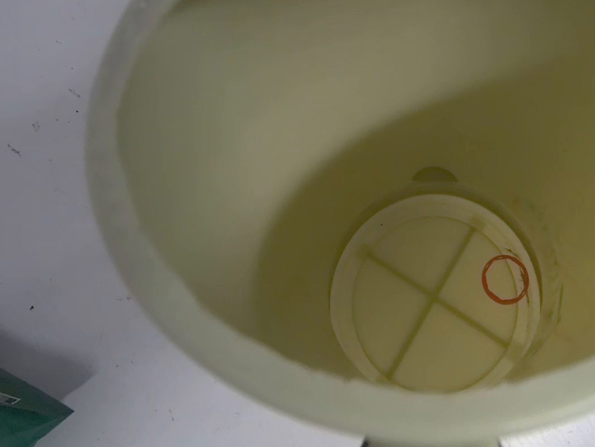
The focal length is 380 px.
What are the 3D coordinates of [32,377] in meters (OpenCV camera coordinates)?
(-0.182, 0.102, 0.342)

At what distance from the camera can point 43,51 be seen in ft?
1.318

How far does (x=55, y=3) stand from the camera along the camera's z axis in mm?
412

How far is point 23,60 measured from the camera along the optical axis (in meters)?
0.403

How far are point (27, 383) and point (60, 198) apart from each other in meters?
0.130

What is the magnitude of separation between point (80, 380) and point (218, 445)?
0.110 m

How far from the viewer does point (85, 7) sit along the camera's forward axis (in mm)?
406

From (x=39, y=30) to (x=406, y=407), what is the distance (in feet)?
1.532

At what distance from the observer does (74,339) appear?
13.43 inches

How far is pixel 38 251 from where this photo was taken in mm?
360

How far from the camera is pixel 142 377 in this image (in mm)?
326

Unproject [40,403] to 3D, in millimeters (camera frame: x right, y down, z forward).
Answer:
(-153, 104, 297)

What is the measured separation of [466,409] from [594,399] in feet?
0.056

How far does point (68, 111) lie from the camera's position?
383 millimetres

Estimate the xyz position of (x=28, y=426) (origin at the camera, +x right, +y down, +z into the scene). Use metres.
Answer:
(-0.155, 0.114, 0.290)

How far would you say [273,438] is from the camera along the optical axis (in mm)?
299
